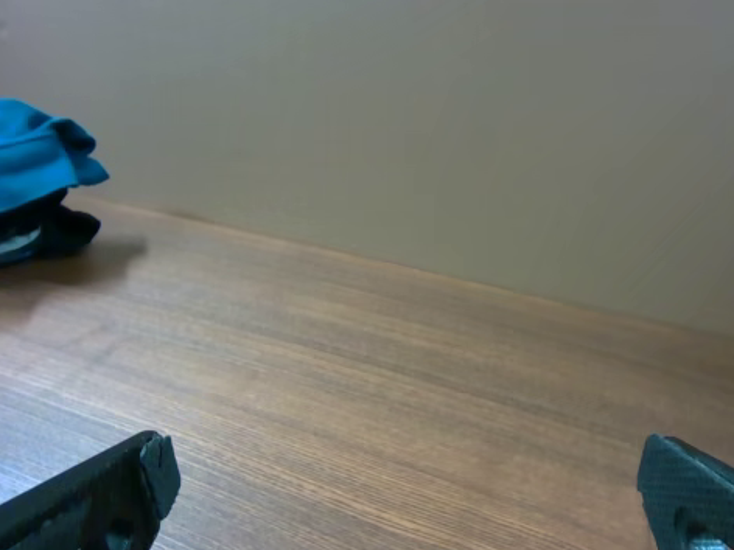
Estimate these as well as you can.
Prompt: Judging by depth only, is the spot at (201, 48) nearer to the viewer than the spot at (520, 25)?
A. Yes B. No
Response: B

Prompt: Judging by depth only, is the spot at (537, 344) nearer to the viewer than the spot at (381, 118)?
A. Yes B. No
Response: A

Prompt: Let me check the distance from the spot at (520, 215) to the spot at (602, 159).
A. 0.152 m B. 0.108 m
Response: B

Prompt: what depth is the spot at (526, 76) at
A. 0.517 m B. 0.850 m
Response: A

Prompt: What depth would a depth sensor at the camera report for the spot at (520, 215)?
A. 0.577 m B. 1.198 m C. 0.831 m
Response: A

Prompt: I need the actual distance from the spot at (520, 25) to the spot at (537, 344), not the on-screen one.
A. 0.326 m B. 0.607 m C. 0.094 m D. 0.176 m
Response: A

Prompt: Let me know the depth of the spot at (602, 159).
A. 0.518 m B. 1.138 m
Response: A

